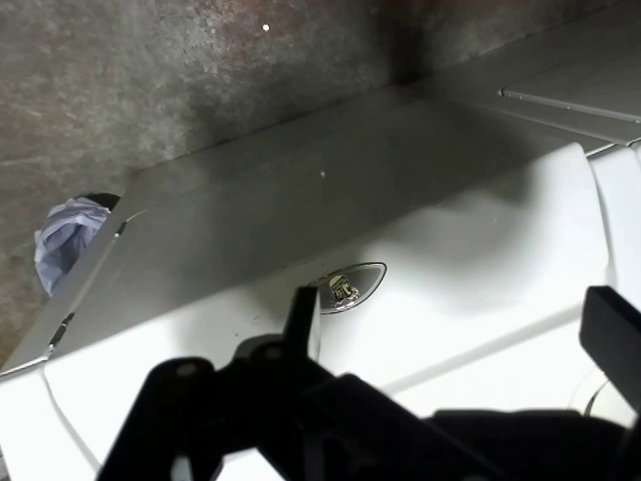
distance camera to the spot at pixel <51, 301>	62.7 centimeters
depth to the spot at pixel <334, 415>	8.8 centimeters
the spot at pixel <5, 325> depth from viewpoint	132.7 centimeters
the spot at pixel <473, 85> range from camera	100.6 centimeters
range to the spot at pixel <191, 321>	47.2 centimeters
